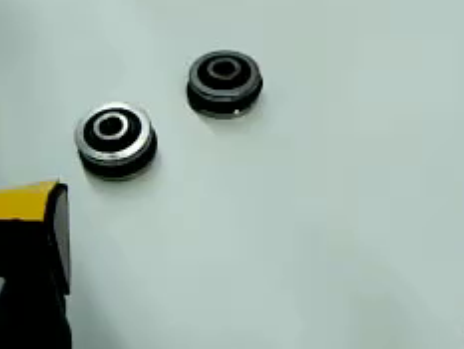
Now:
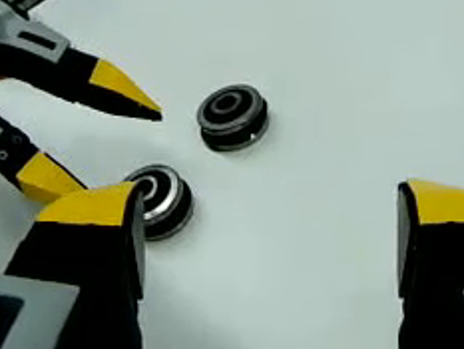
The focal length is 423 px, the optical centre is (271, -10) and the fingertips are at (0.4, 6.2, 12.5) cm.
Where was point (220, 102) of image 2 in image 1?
[217, 65]
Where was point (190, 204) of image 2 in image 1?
[154, 156]
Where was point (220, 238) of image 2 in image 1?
[178, 197]
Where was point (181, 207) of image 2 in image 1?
[146, 155]
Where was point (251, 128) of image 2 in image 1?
[239, 104]
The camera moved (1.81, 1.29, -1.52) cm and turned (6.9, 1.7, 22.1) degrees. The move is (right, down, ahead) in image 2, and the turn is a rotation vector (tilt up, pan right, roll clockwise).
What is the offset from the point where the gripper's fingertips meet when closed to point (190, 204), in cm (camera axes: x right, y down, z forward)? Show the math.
Match in image 1: (154, 156)
Lens distortion: too large to triangulate
Depth by eye ≈ 20.0 cm
Right of the camera ≈ -4.3 cm
Down from the camera ≈ 11.3 cm
From the fingertips = (right, down, depth) - fingertips = (-4.3, 11.3, 20.0) - (0.4, 6.2, 12.5) = (-4.7, 5.1, 7.5) cm
Would closing now pinch that exact spot? no
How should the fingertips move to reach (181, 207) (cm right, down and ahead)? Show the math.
Match in image 1: (146, 155)
Lens distortion: too large to triangulate
Depth by eye ≈ 19.2 cm
Right of the camera ≈ -4.6 cm
Down from the camera ≈ 11.0 cm
From the fingertips = (right, down, depth) - fingertips = (-4.6, 11.0, 19.2) - (0.4, 6.2, 12.5) = (-5.0, 4.8, 6.7) cm
Would closing now pinch that exact spot? no
